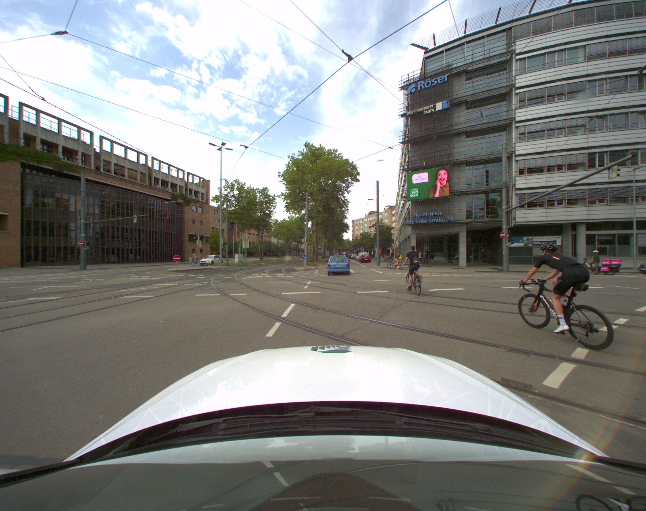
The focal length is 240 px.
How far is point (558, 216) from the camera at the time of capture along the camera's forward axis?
74.0 ft

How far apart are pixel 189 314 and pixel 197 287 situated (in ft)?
20.6

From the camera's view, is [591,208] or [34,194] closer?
[591,208]

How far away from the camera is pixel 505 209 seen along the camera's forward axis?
2188cm

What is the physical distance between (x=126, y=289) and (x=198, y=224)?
167 ft

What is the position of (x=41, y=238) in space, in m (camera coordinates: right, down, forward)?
(-36.60, -1.97, 30.90)

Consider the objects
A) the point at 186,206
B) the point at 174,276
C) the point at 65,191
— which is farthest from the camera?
the point at 186,206

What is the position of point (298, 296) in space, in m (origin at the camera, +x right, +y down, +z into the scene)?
(-1.07, 1.56, 8.97)

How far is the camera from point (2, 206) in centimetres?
2795

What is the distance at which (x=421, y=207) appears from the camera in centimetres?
2737

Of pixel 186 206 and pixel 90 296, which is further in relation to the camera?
pixel 186 206

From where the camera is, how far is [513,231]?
83.9ft

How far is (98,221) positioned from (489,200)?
52.3 metres

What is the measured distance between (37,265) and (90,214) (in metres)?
8.50

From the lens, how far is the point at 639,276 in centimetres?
1579

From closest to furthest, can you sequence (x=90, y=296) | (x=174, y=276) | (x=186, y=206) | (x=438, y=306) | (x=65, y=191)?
(x=438, y=306) < (x=90, y=296) < (x=174, y=276) < (x=65, y=191) < (x=186, y=206)

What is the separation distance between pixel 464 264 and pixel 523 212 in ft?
23.6

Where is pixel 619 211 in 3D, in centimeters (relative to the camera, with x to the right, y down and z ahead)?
(2581, -366, 2138)

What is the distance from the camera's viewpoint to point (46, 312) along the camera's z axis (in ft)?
22.7

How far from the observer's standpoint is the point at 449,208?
88.9 feet

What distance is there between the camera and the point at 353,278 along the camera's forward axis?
15.3m

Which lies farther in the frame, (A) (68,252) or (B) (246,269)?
(A) (68,252)

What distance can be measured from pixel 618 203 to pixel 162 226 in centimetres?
6140
